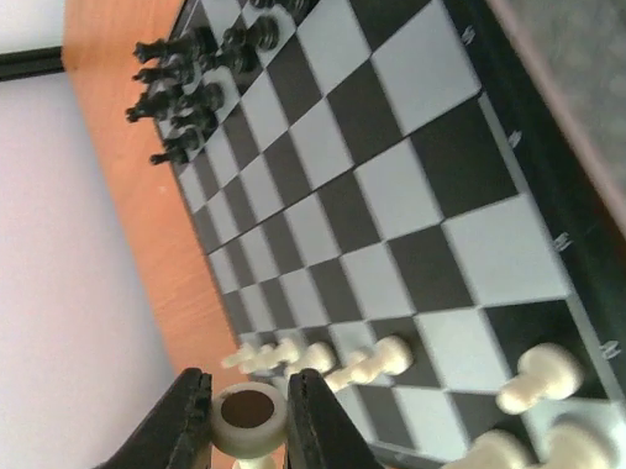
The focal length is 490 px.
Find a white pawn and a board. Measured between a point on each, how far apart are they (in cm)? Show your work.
White pawn: at (551, 374), depth ≈ 13.9 cm
Board: at (387, 183), depth ≈ 18.5 cm
Offset across the image ≈ 6.9 cm
Depth offset = 18.5 - 13.9 = 4.6 cm
Distance = sqrt(offset across the image^2 + depth offset^2) = sqrt(6.9^2 + 4.6^2) = 8.3 cm
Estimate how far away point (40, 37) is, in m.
0.694
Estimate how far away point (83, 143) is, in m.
0.737
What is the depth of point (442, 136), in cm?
15.7
